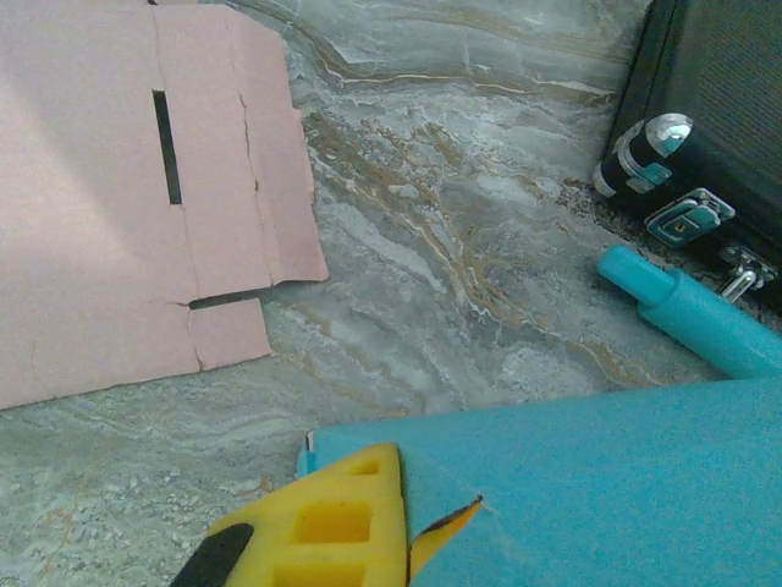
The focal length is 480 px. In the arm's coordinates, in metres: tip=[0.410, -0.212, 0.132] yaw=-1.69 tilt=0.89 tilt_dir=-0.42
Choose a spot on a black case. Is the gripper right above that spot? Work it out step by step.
Black case: pixel (721, 98)
Spot straight below the gripper: (307, 482)
Gap right in the picture ≈ 0.197 m
Gap up in the picture ≈ 0.195 m
Picture right, in the arm's axes = (cos(yaw), sin(yaw)) = (cos(-1.69), sin(-1.69)) = (-0.119, -0.993)
Picture up, in the arm's axes = (-sin(yaw), cos(yaw)) = (0.993, -0.119)
Move = gap right · picture right + gap up · picture up = 0.197 · (-0.119, -0.993) + 0.195 · (0.993, -0.119) = (0.170, -0.219) m
Target = tip + move = (0.410, -0.212) + (0.170, -0.219) = (0.580, -0.431) m
Length of the move = √(0.170² + (-0.219)²) = 0.277 m
Lined up (within 0.02 m)? 0.277 ≥ 0.02, so no
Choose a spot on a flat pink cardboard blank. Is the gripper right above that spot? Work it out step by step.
Flat pink cardboard blank: pixel (110, 208)
Spot straight below the gripper: (307, 482)
Gap right in the picture ≈ -0.087 m
Gap up in the picture ≈ 0.097 m
Picture right, in the arm's axes = (cos(yaw), sin(yaw)) = (cos(-1.69), sin(-1.69)) = (-0.119, -0.993)
Picture up, in the arm's axes = (-sin(yaw), cos(yaw)) = (0.993, -0.119)
Move = gap right · picture right + gap up · picture up = -0.087 · (-0.119, -0.993) + 0.097 · (0.993, -0.119) = (0.107, 0.075) m
Target = tip + move = (0.410, -0.212) + (0.107, 0.075) = (0.517, -0.137) m
Length of the move = √(0.107² + 0.075²) = 0.131 m
Lined up (within 0.02 m)? 0.131 ≥ 0.02, so no
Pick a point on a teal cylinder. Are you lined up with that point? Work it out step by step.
Teal cylinder: pixel (697, 324)
Spot straight below the gripper: (307, 482)
Gap right in the picture ≈ 0.197 m
Gap up in the picture ≈ 0.080 m
Picture right, in the arm's axes = (cos(yaw), sin(yaw)) = (cos(-1.69), sin(-1.69)) = (-0.119, -0.993)
Picture up, in the arm's axes = (-sin(yaw), cos(yaw)) = (0.993, -0.119)
Move = gap right · picture right + gap up · picture up = 0.197 · (-0.119, -0.993) + 0.080 · (0.993, -0.119) = (0.056, -0.205) m
Target = tip + move = (0.410, -0.212) + (0.056, -0.205) = (0.466, -0.417) m
Length of the move = √(0.056² + (-0.205)²) = 0.213 m
Lined up (within 0.02 m)? 0.213 ≥ 0.02, so no
